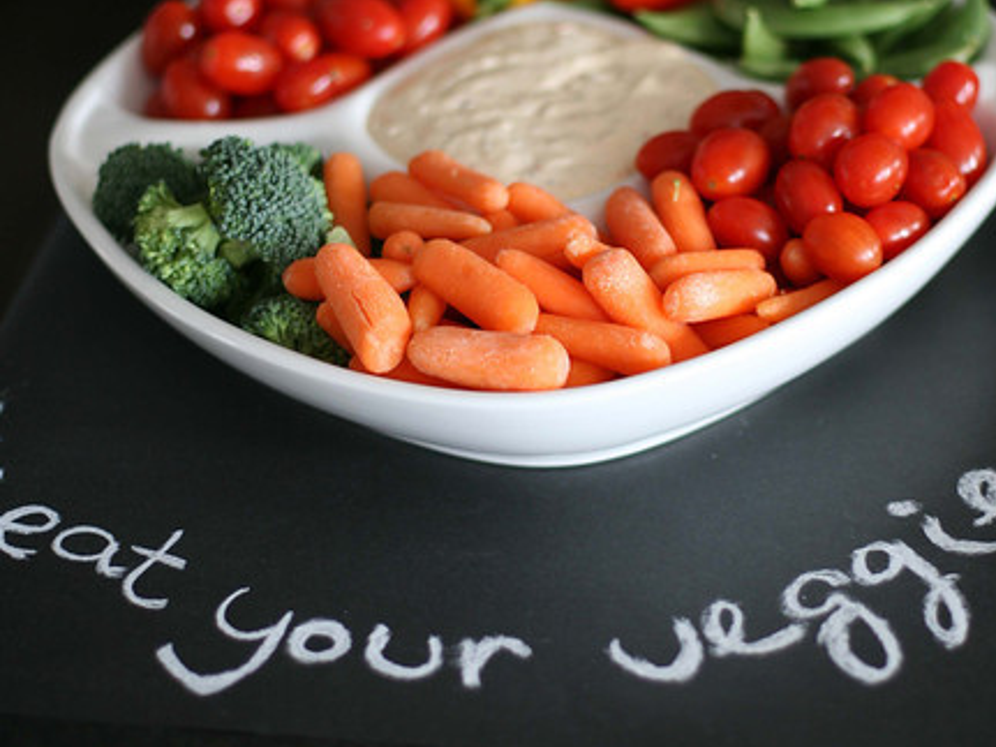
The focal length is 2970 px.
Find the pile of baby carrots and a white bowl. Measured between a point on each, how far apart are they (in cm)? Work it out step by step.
Pile of baby carrots: at (525, 280), depth: about 94.0 cm
White bowl: at (576, 408), depth: about 89.5 cm
Gap across the image: about 4.2 cm
Depth gap = 94.0 - 89.5 = 4.5 cm
Distance = sqrt(gap across the image^2 + depth gap^2) = sqrt(4.2^2 + 4.5^2) = 6.2 cm
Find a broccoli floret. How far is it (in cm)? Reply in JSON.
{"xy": [264, 202], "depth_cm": 96.4}
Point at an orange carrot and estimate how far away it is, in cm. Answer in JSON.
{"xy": [491, 359], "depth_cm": 90.4}
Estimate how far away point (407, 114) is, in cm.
104.9
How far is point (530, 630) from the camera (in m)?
0.888
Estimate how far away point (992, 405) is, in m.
0.964
